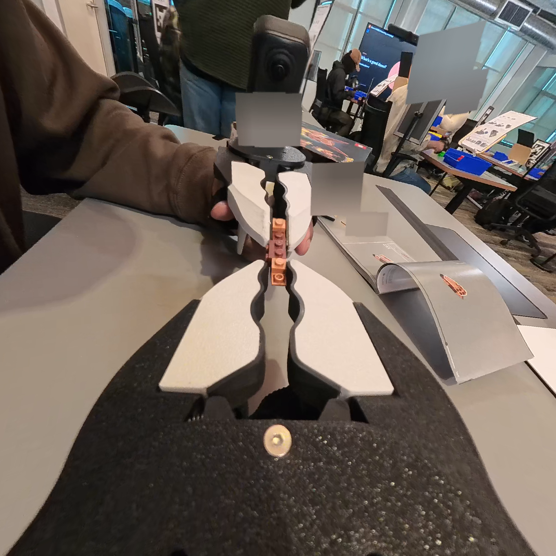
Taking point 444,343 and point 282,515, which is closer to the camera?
point 282,515

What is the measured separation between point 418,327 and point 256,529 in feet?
0.985

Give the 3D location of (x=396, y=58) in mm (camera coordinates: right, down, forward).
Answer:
(2406, -4452, 4722)

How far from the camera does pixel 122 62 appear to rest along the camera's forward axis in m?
3.131

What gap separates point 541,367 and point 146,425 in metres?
0.419

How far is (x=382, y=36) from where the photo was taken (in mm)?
4470

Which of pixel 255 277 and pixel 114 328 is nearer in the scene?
pixel 255 277

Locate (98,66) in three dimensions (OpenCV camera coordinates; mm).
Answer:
(-2115, -2490, 2746)

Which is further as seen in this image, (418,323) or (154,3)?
(154,3)

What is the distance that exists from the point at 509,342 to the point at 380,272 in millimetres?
155

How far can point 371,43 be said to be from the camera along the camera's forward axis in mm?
4527

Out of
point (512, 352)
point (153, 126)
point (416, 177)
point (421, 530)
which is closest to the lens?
point (421, 530)

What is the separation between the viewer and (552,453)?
0.208 metres

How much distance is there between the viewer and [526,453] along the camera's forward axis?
0.203m

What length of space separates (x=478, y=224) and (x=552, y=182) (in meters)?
0.830

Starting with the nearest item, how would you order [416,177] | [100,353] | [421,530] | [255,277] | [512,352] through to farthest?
[421,530], [255,277], [100,353], [512,352], [416,177]

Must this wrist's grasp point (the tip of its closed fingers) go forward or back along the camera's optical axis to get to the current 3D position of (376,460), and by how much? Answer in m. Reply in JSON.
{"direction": "back", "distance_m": 0.097}

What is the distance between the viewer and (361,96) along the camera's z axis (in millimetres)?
3586

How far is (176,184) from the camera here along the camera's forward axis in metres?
0.288

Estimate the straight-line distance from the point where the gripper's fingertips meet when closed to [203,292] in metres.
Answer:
0.124

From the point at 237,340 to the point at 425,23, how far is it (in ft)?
26.263

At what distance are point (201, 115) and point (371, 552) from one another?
1239mm

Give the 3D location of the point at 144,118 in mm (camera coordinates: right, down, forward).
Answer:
(-247, -296, 432)

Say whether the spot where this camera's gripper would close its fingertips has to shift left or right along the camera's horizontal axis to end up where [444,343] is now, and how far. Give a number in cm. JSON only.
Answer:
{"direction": "right", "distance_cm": 16.5}

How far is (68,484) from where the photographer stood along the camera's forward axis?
0.046 meters

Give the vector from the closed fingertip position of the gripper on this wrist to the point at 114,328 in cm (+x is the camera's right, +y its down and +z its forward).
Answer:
(-13.3, 5.0, 4.6)

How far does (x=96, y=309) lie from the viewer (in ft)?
0.652
